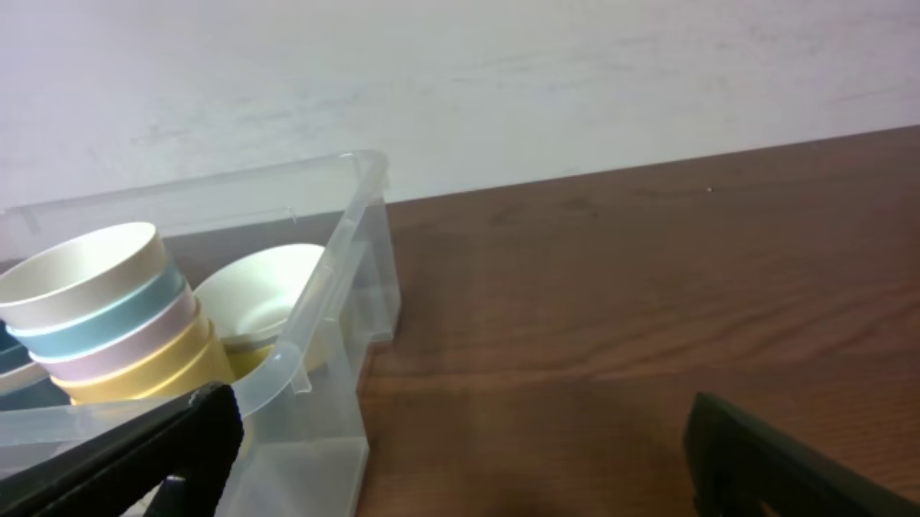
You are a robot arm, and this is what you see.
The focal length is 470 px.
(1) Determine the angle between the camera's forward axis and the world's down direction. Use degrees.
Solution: 59°
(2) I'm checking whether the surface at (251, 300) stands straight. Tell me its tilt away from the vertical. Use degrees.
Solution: 7°
